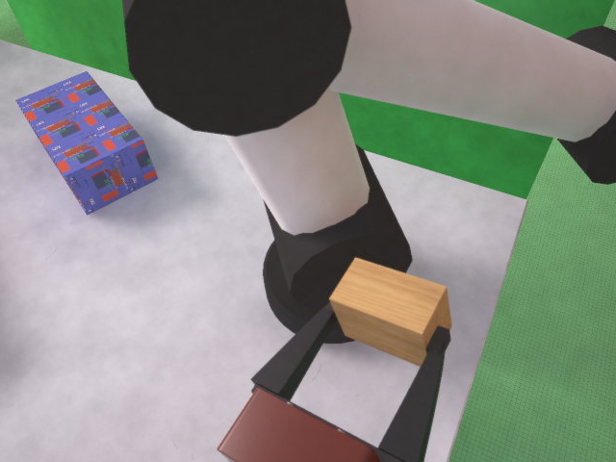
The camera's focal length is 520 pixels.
In this photo, of point x=393, y=253 and the block at x=390, y=309, the more distant one is point x=393, y=253.
The z-distance from the camera to the box at x=89, y=141 is 23.4 inches.
By my estimate, point x=492, y=4 is 24.4 inches from the camera.
In the comparison between point x=407, y=397 and point x=245, y=384, the closer to the camera is point x=407, y=397.
Point x=479, y=397 has a depth from the camera of 48.1 inches.
